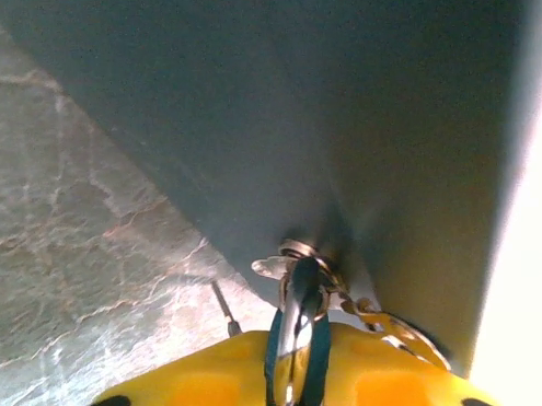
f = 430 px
camera-to-point at <22, 147> distance (cm)	7.5
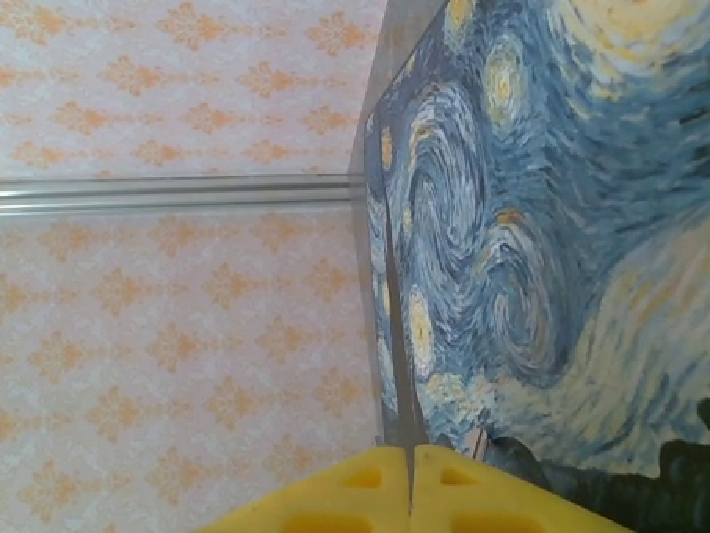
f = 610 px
camera-to-point at <508, 187> distance (cm)	10.7
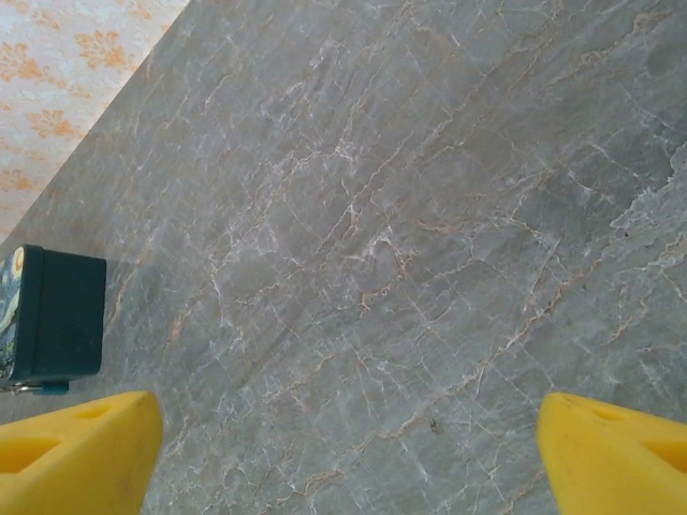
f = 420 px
camera-to-point at <79, 481> distance (cm)	6.8
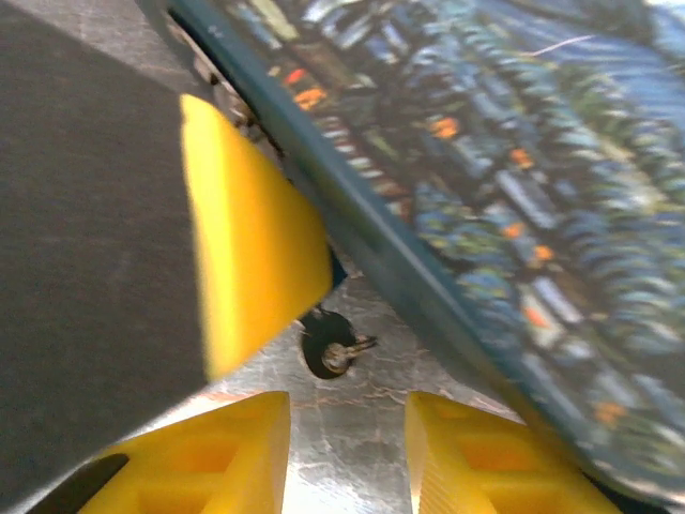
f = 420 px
camera-to-point at <329, 362> distance (cm)	12.7
